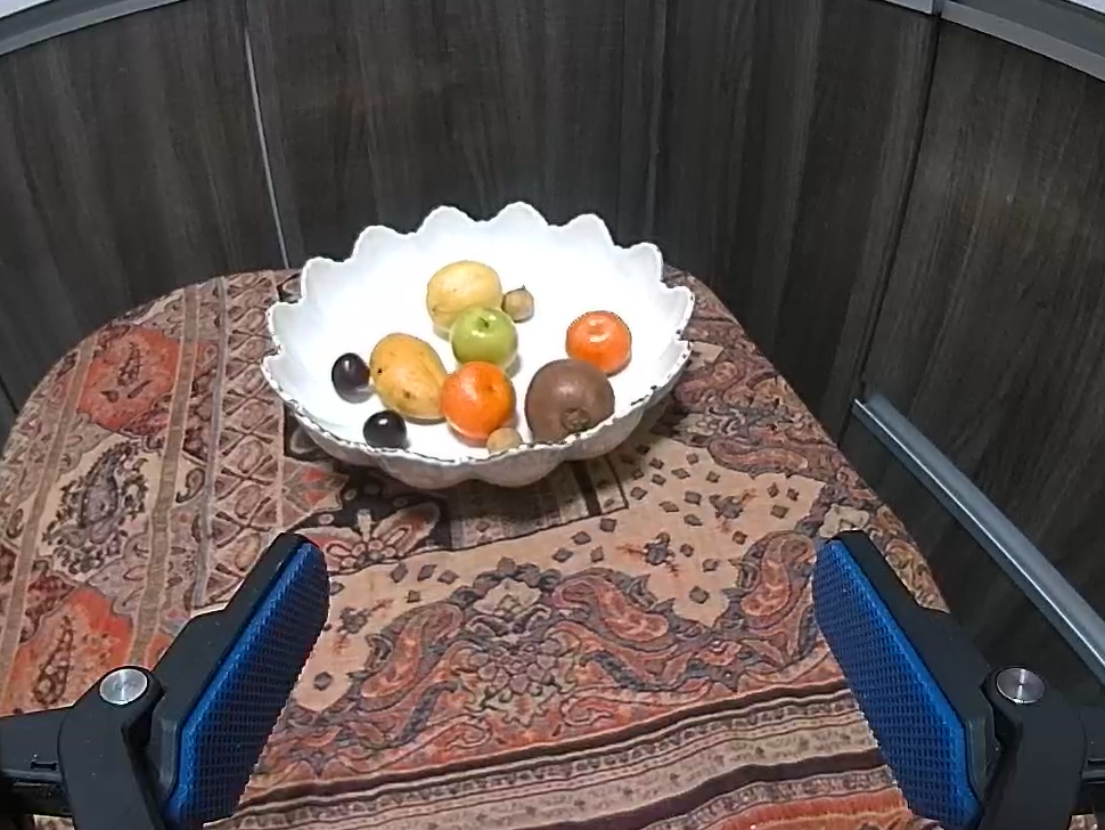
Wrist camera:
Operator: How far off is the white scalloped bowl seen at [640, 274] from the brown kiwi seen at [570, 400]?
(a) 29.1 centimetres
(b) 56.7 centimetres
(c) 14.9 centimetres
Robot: (c) 14.9 centimetres
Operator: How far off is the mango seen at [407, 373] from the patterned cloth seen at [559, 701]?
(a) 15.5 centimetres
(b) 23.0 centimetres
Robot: (b) 23.0 centimetres
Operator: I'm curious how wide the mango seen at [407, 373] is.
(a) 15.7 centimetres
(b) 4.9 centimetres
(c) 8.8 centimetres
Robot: (b) 4.9 centimetres
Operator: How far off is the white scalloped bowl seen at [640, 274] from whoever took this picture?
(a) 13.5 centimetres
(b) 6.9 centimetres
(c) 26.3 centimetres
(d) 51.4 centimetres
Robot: (d) 51.4 centimetres
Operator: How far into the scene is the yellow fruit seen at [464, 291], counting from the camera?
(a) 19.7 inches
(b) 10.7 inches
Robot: (a) 19.7 inches
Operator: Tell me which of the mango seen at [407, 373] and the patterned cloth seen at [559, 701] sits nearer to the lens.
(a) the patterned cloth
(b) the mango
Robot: (a) the patterned cloth
